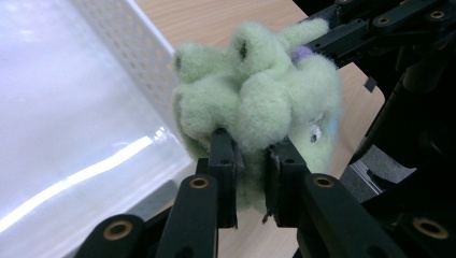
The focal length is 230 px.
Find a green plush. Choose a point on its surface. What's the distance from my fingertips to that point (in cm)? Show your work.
Where the fingertips would meet: at (247, 144), depth ≈ 11.4 cm
Green plush: at (260, 88), depth ≈ 8.6 cm
Ahead = object depth - fingertip depth = 8.6 - 11.4 = -2.8 cm
Right of the fingertips ≈ 0.2 cm
Down from the fingertips ≈ -2.2 cm
Distance = √(ahead² + right² + down²) = √((-2.8)² + 0.2² + (-2.2)²) = 3.6 cm
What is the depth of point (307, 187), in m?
0.07
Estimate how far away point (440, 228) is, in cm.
5.4
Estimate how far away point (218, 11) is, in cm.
37.8
